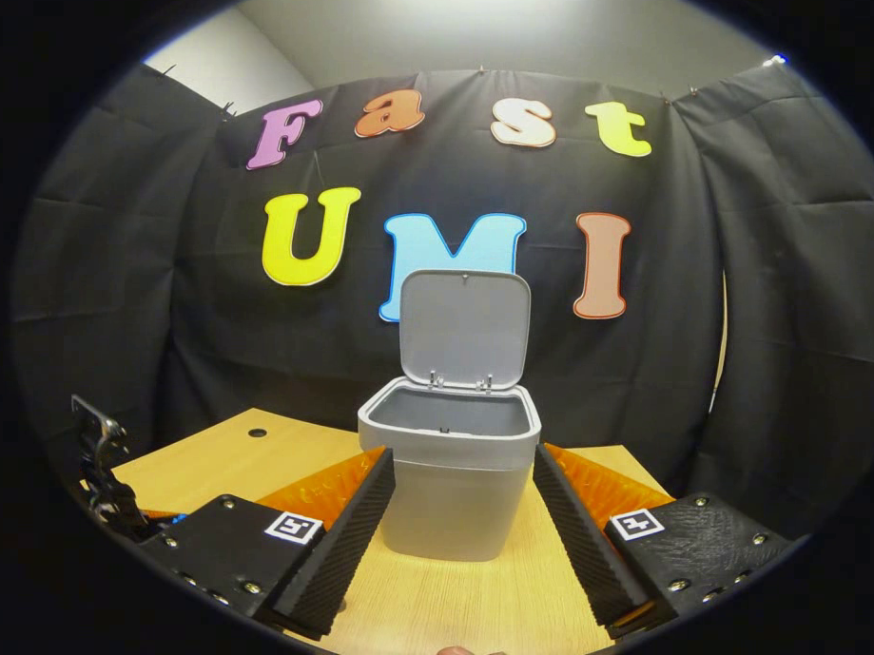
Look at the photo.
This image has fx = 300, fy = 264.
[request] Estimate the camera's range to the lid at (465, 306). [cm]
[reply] 43.7cm
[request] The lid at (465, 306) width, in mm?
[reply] 191mm
